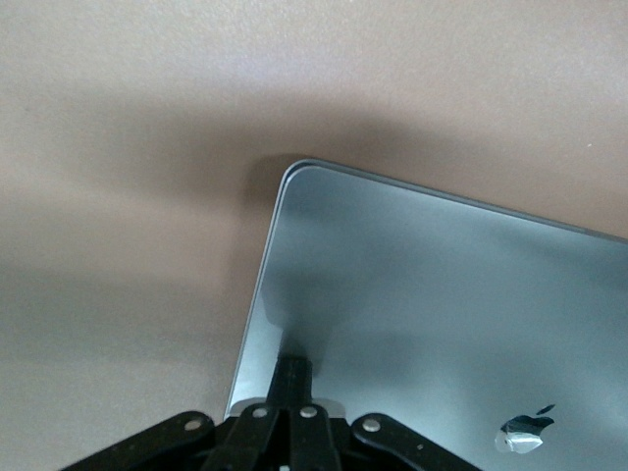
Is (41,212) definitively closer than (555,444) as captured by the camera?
Yes

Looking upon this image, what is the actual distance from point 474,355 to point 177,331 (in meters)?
0.135

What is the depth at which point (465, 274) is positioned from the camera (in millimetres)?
158

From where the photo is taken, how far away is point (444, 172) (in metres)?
0.144

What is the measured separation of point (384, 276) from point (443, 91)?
0.235ft

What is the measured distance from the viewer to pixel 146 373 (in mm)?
167

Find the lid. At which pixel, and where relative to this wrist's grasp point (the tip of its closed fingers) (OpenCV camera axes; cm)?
(442,294), offset (6.3, -3.9, -0.3)

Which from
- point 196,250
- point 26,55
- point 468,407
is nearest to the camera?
point 26,55

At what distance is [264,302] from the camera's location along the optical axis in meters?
0.152

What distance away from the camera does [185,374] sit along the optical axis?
0.170 metres

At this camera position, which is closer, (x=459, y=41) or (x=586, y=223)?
(x=459, y=41)

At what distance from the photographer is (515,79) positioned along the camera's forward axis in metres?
0.132

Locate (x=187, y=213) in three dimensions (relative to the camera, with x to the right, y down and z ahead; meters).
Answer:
(-0.047, -0.010, 0.138)

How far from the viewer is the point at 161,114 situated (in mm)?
123

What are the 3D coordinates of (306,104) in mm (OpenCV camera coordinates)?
(-3, -45, 127)

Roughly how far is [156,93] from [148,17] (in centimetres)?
2.1

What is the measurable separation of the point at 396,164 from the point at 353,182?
0.018 metres

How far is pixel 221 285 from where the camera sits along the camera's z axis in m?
0.153
